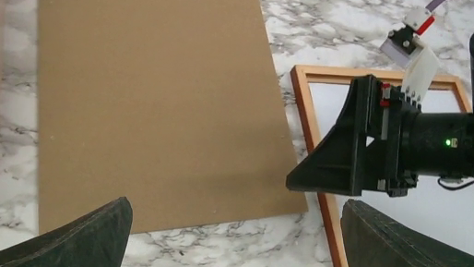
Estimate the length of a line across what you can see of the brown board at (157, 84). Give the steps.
Actual size ≈ 30.1 cm
Endpoints: (39, 85), (278, 83)
Apparent size = sqrt((278 - 39)^2 + (85 - 83)^2) = 239 px
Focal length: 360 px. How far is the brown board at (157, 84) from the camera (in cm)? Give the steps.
Distance from the camera = focal length * actual size / apparent size = 360 * 30.1 / 239 = 45.3 cm
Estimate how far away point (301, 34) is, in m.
0.57
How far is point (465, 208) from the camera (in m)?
0.56
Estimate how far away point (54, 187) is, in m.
0.37
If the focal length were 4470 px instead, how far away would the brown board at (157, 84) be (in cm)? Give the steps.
Distance from the camera = focal length * actual size / apparent size = 4470 * 30.1 / 239 = 563.0 cm
